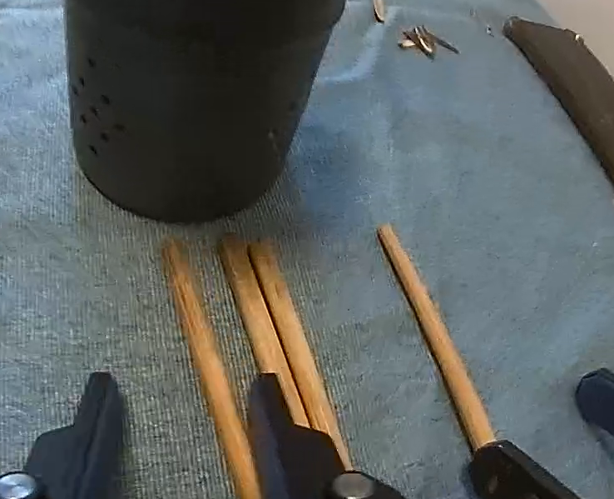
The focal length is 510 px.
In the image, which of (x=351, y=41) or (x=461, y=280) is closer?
(x=461, y=280)

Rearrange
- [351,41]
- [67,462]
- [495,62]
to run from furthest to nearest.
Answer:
[495,62] > [351,41] > [67,462]

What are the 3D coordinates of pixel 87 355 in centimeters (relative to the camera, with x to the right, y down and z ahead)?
(-5.7, 2.8, 12.3)

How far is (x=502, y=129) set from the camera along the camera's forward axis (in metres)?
0.237

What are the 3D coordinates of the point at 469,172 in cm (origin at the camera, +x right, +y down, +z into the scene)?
(7.0, -3.2, 20.9)

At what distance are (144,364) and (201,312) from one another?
0.84 inches

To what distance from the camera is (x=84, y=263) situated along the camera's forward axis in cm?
13.7

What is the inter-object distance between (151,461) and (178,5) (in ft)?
0.344

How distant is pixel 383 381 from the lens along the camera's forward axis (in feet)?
0.477

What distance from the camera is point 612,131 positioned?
265 mm

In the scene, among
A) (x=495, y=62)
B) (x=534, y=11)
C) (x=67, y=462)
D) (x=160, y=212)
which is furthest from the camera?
(x=534, y=11)

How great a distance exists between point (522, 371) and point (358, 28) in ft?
0.599

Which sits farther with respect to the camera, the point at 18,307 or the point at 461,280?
the point at 461,280

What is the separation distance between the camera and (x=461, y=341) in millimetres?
161

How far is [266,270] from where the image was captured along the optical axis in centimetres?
14.8

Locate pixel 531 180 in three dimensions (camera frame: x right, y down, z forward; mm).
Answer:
(106, -31, 221)

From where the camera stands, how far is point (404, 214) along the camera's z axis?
184 mm

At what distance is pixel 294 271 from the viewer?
157 millimetres

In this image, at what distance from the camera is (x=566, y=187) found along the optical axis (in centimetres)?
22.9

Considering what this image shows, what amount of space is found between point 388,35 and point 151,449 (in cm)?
23.0

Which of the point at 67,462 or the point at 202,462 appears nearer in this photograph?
the point at 67,462

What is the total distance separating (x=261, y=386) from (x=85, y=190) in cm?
8.6

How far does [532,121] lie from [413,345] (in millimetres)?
164
